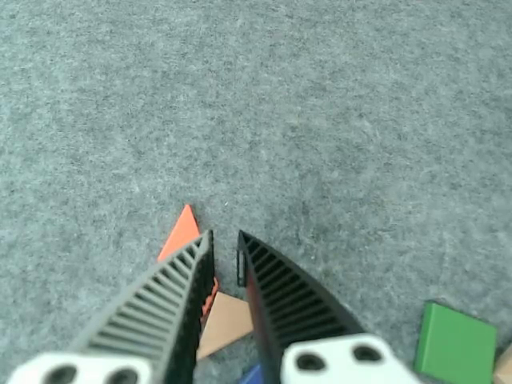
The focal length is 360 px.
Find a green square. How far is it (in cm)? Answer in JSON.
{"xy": [454, 348], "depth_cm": 18.2}
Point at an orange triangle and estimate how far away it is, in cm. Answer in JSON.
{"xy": [182, 232], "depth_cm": 19.0}
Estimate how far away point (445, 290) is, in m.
0.200
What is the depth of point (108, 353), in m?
0.075
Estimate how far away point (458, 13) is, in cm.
29.0
